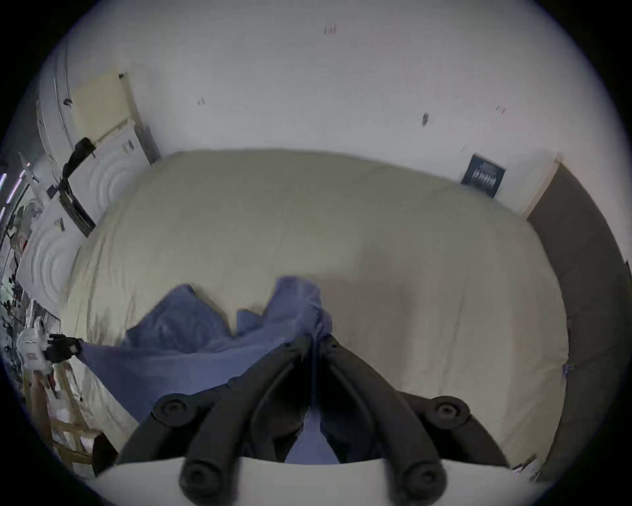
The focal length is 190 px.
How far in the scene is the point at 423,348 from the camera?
24.8 cm

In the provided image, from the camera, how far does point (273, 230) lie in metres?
0.411

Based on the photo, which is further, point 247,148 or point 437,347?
point 247,148

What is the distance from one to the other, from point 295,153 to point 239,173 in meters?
0.236

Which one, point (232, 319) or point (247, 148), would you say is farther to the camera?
point (247, 148)

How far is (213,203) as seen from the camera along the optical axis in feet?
1.601

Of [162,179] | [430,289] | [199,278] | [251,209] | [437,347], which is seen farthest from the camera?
[162,179]

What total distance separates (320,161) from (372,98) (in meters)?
0.300

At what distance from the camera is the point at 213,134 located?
0.760 metres

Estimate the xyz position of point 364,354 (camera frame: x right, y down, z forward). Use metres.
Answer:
(0.073, 0.154, 0.254)

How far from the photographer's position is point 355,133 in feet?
1.961

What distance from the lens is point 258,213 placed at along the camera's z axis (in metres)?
0.448

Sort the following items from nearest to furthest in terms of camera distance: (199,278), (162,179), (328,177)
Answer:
1. (199,278)
2. (328,177)
3. (162,179)

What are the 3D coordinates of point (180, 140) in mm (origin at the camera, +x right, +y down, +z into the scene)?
(-857, -711, 832)

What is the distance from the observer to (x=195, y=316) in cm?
28.2

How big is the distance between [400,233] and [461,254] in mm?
159

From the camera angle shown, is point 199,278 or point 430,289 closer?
point 430,289

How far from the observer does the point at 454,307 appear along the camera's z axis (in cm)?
28.0

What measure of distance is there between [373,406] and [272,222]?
0.417 metres

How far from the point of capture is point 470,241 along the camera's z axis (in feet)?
1.211

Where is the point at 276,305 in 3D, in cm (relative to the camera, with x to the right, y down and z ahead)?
(-6.7, 8.7, 30.2)

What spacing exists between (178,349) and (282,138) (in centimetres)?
81.2

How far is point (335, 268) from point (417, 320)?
17.7 cm
